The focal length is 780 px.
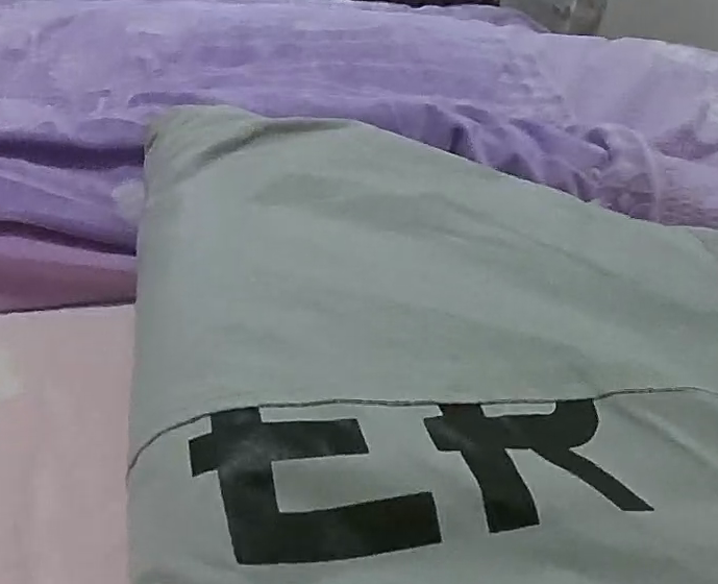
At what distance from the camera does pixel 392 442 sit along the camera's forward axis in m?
0.192

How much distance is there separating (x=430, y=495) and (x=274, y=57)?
1.437 ft

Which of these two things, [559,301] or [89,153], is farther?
[89,153]

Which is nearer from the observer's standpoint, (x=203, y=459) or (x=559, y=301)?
(x=203, y=459)

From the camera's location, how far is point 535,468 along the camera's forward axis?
0.193 meters

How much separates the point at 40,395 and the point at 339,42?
0.403 m

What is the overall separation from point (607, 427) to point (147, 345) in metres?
0.138

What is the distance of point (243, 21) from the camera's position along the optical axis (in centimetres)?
60.4

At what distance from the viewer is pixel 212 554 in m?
0.156

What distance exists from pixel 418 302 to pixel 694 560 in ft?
0.380

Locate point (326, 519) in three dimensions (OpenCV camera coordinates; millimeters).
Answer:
(-8, 51, 169)

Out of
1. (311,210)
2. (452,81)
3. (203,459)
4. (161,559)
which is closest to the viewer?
(161,559)

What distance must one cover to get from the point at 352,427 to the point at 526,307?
88mm

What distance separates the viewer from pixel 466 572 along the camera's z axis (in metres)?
0.161

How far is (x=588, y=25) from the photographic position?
2.289 m

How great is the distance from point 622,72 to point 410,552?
0.590 metres

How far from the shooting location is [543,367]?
23.1 cm

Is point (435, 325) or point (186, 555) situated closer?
point (186, 555)

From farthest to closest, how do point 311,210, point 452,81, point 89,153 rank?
point 452,81 → point 89,153 → point 311,210

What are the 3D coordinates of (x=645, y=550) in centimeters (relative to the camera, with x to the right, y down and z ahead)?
(7.2, 6.4, 17.9)

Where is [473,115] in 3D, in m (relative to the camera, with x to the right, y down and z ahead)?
(0.068, -0.110, 0.469)

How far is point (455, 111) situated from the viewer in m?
0.464

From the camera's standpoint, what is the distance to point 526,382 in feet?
0.732
